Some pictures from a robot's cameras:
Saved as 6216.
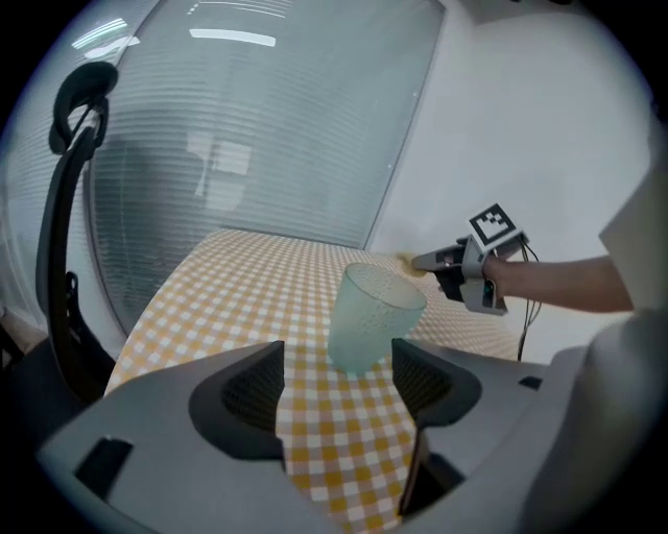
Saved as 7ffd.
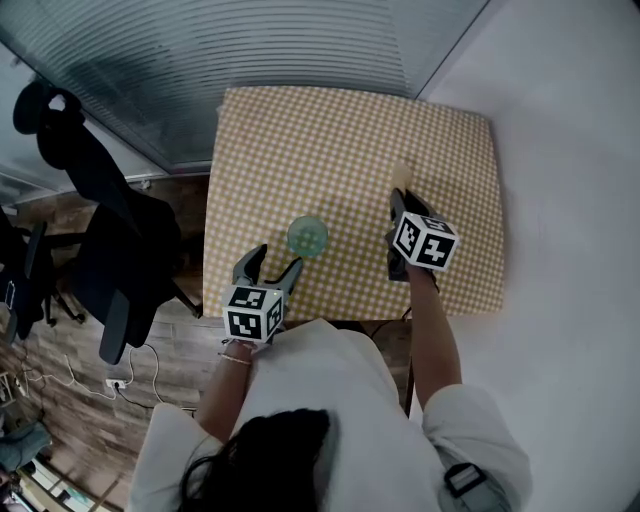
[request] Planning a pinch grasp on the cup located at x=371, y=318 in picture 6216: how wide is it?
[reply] Approximately 6.1 cm.
